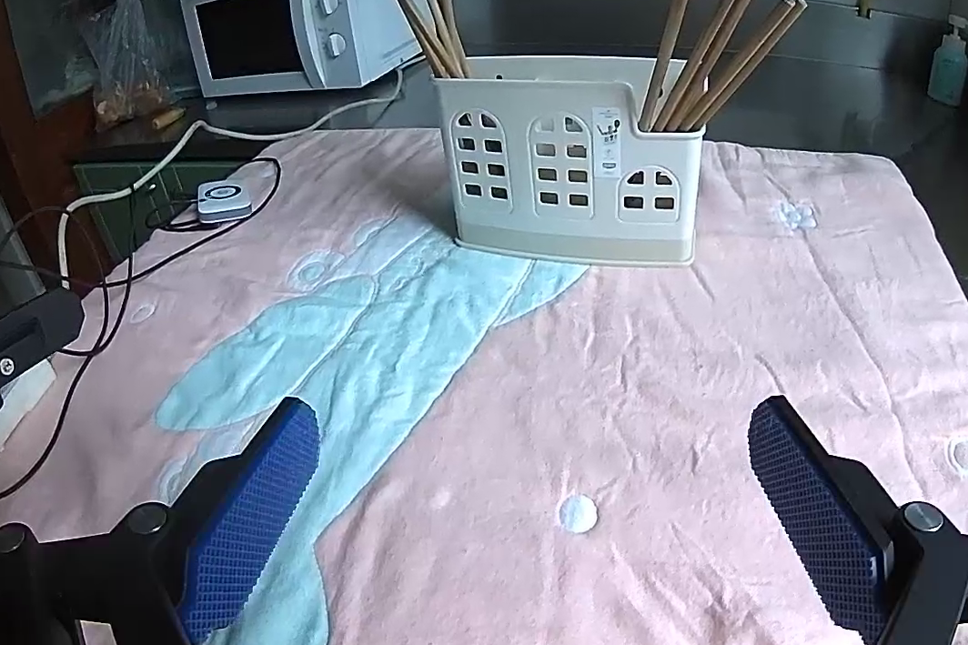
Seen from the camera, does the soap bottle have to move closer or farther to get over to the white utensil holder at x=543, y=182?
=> closer
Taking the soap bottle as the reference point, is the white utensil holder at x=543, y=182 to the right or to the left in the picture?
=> left
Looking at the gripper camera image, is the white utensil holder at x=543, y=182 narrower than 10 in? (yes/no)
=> yes
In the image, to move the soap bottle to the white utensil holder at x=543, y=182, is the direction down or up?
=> down
